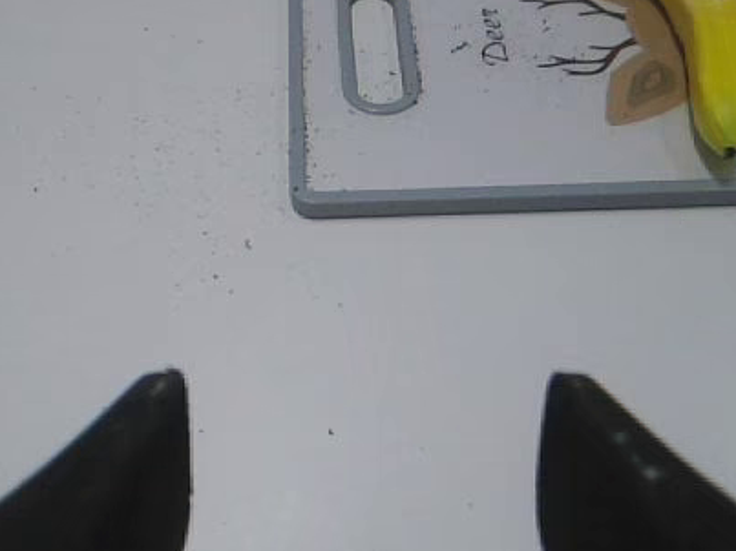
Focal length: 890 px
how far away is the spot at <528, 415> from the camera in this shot 362 mm
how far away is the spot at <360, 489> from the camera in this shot 345 mm
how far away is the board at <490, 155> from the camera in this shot 433 mm
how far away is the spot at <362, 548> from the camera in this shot 333 mm
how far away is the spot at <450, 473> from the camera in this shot 349 mm
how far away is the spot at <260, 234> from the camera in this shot 411 mm
